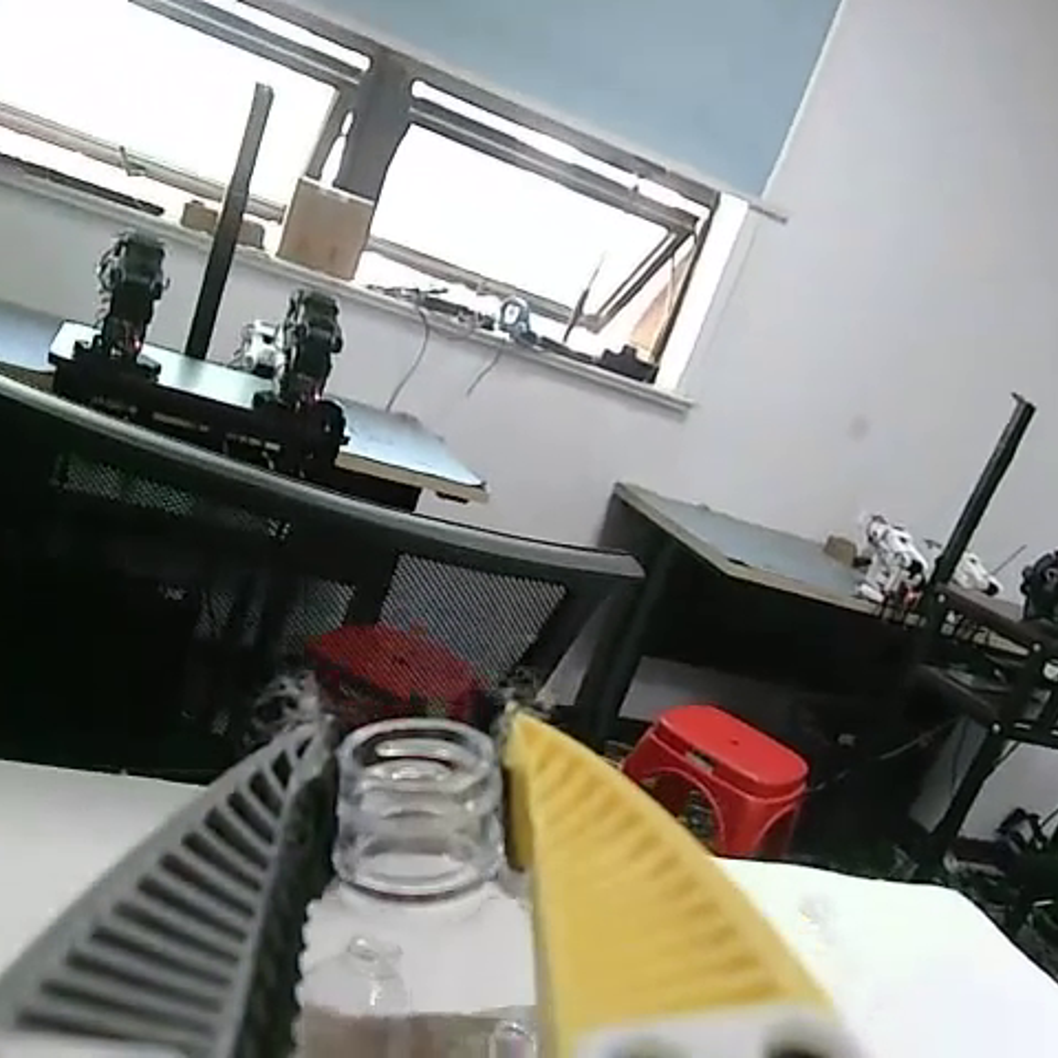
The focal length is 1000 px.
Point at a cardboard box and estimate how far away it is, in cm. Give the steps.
Pixel: (329, 221)
Edge pixels: (287, 216), (364, 243)
Apparent size = sqrt((364 - 287)^2 + (243 - 216)^2) = 82 px
True size: about 17.1 cm
Distance from the camera = focal length * true size / apparent size = 1000 * 17.1 / 82 = 208.5 cm
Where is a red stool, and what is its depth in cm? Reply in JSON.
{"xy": [726, 781], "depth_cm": 182.2}
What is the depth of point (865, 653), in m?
2.514
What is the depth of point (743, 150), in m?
2.249
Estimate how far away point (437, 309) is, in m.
2.300
